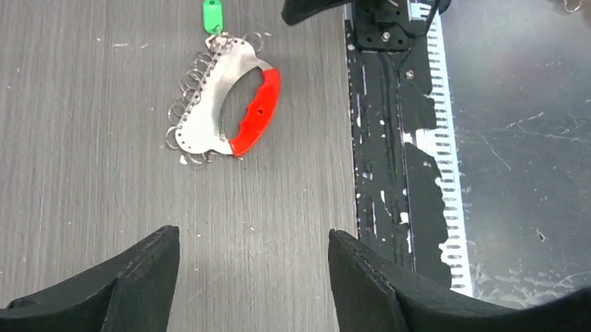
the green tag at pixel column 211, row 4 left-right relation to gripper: left
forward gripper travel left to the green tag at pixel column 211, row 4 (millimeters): 370
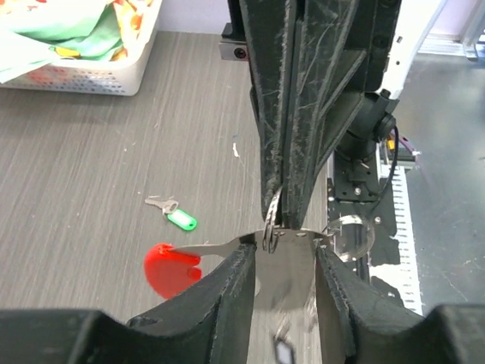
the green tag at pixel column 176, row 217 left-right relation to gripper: left
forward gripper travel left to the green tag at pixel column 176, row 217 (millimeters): 257
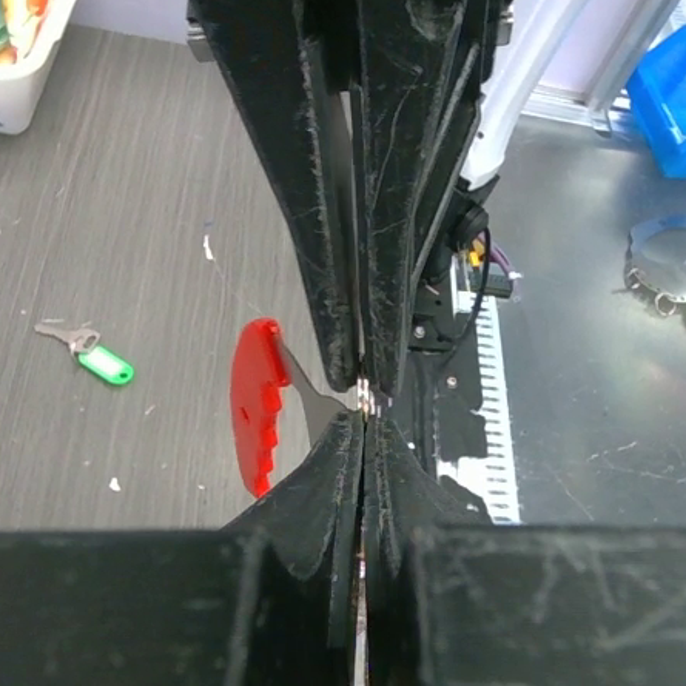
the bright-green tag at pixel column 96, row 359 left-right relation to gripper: left
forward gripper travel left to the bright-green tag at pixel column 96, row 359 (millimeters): 253
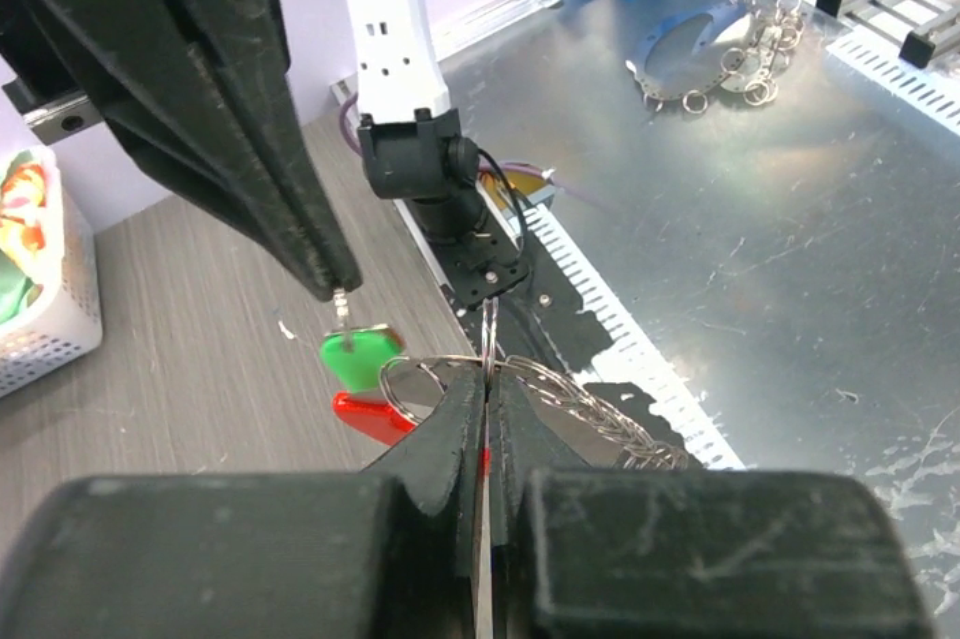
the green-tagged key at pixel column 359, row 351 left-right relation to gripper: left
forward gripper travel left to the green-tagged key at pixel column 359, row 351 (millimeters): 22
